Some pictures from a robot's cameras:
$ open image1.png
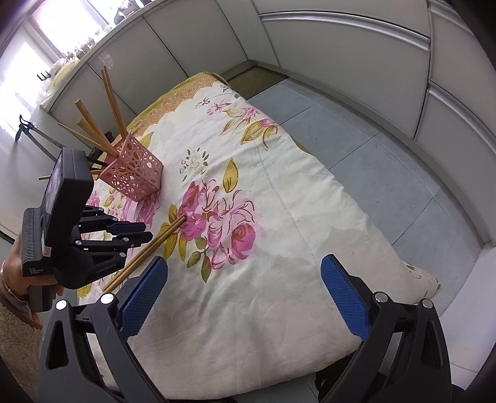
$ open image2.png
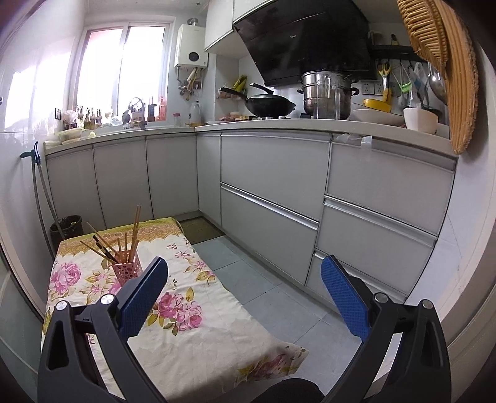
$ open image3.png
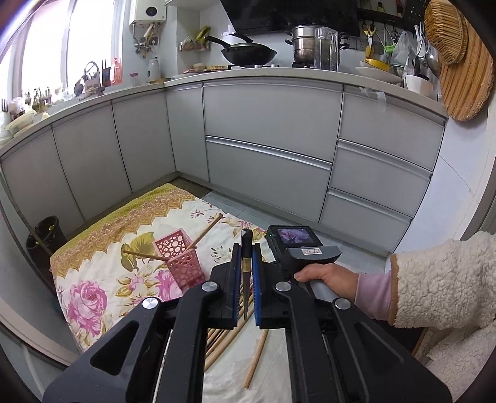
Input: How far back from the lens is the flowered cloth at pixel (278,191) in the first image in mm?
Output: Around 215 mm.
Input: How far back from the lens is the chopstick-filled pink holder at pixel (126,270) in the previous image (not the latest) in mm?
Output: Approximately 424 mm.
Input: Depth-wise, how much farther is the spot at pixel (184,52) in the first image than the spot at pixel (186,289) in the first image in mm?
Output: Roughly 618 mm farther from the camera.
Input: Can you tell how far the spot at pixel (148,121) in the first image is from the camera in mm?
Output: Estimated at 502 mm.
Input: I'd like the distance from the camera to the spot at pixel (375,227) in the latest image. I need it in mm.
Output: Close to 729 mm.
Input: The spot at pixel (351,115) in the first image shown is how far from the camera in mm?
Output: Roughly 604 mm from the viewpoint.
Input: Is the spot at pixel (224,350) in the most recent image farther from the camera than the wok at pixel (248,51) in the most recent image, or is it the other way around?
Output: The wok at pixel (248,51) in the most recent image is farther.
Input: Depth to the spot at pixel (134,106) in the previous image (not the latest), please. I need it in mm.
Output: The camera is 1481 mm from the spot at pixel (134,106) in the previous image (not the latest).
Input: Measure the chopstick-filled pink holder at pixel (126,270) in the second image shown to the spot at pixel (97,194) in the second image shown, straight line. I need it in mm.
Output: It comes to 994 mm.
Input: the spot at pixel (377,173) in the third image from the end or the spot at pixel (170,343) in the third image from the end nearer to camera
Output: the spot at pixel (170,343) in the third image from the end
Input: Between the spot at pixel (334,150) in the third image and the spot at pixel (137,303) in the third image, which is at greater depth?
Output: I'd go with the spot at pixel (334,150) in the third image.
